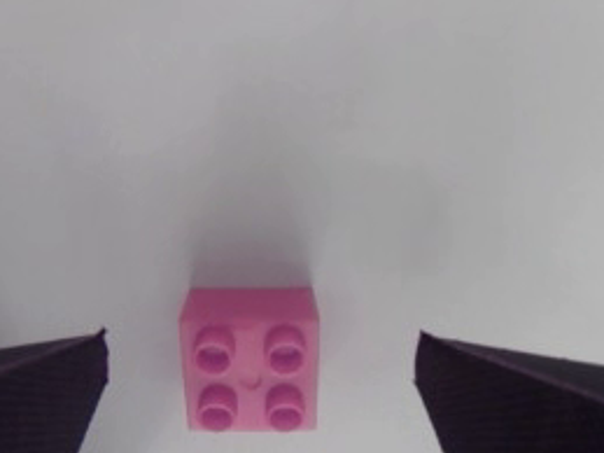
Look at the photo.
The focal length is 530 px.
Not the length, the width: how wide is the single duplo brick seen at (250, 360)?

31 millimetres

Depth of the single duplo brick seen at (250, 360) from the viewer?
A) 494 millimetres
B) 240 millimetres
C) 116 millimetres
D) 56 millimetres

C) 116 millimetres

